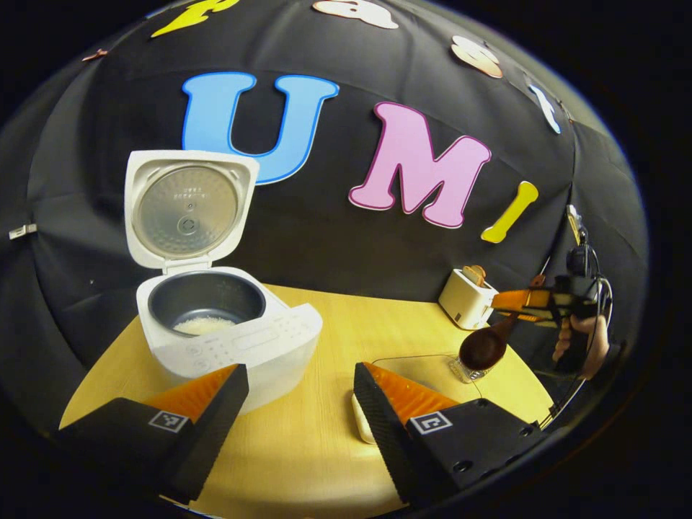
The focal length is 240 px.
Given the spot at (149, 378) and the spot at (440, 211), the farther one from the lens is the spot at (440, 211).
Of the spot at (345, 334) and the spot at (398, 161), the one nearer the lens is the spot at (398, 161).
Comparing the spot at (259, 315) with the spot at (155, 331), the nearer to the camera is the spot at (155, 331).
As the crow flies, the spot at (440, 211) to the spot at (149, 378) is 30.7 inches.
The estimated depth of the spot at (367, 200) from the camera is 20.9 inches.
Going straight from the spot at (367, 200) to the spot at (155, 331) covers 20.2 inches.
